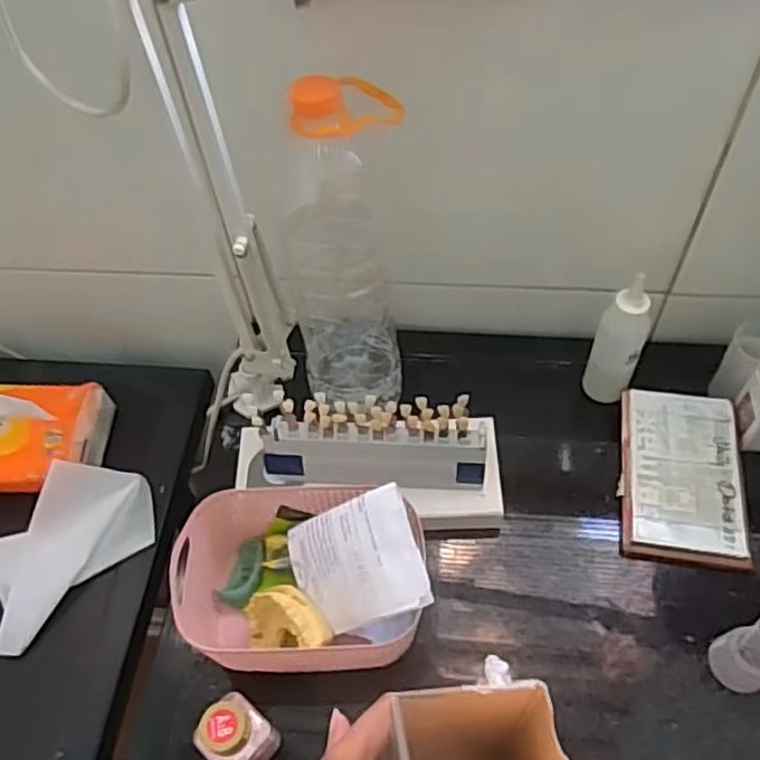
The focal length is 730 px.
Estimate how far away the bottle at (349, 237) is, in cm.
56.3
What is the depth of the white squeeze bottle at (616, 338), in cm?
62.6
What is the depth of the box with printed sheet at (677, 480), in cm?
60.7
